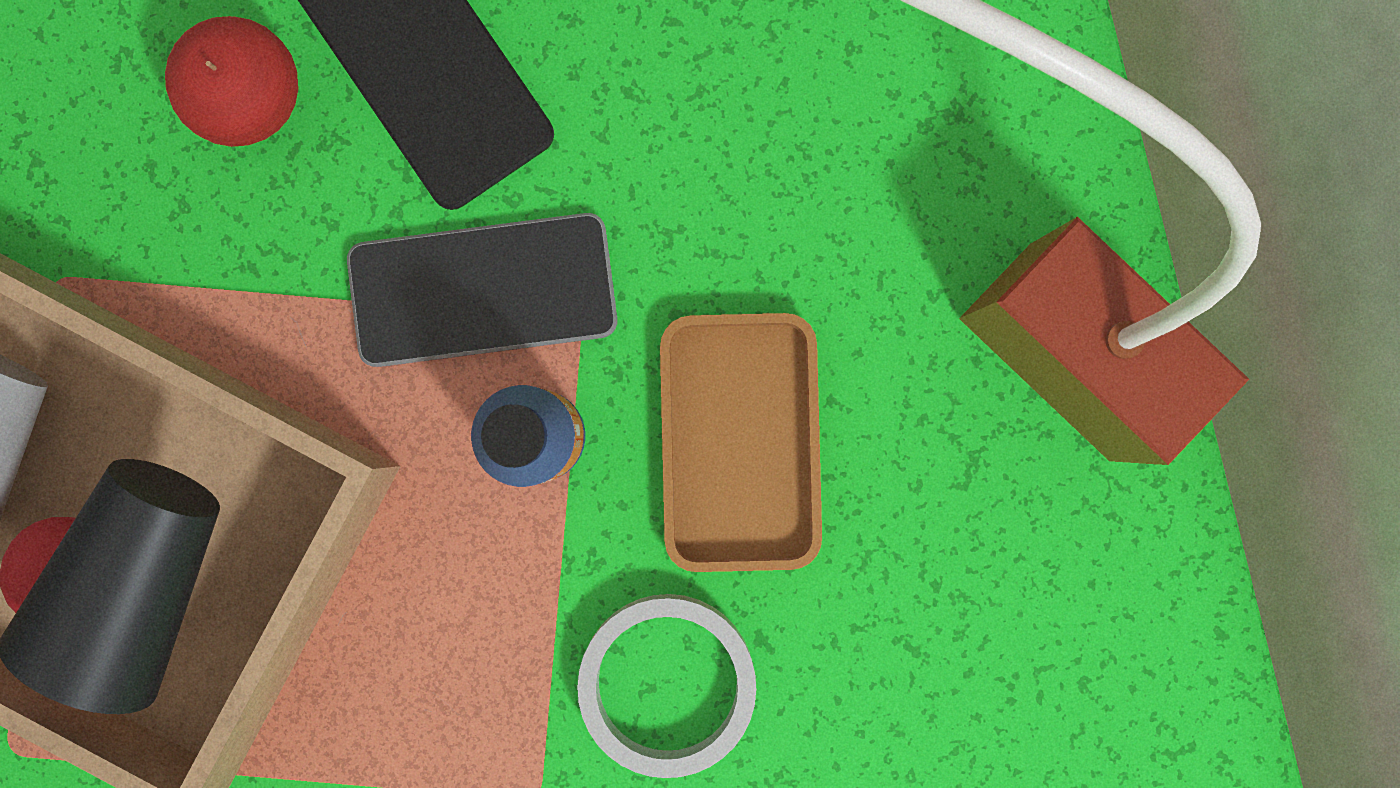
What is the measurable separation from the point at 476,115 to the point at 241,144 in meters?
0.126

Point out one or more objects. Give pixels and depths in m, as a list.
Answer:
- phone (482, 290): 0.857 m

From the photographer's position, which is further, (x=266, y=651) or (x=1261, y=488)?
(x=1261, y=488)

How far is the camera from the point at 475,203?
868 millimetres

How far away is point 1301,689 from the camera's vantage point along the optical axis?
3.287ft

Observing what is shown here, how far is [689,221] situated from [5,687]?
1.425ft

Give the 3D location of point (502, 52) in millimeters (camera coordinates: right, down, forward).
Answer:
(-109, -188, 864)

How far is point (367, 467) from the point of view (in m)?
0.787

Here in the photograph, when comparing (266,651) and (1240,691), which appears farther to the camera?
(1240,691)

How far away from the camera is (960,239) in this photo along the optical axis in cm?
86.8

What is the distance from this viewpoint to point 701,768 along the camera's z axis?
2.744 ft

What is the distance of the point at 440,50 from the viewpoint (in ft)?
2.829

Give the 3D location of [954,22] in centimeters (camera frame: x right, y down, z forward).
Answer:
(7.9, -11.5, 48.5)

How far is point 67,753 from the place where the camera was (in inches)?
30.85

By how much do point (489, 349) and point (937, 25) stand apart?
30.6 cm

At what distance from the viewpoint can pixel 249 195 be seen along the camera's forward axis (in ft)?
2.849

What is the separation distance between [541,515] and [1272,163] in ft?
1.448

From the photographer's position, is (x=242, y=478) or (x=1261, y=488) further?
(x=1261, y=488)
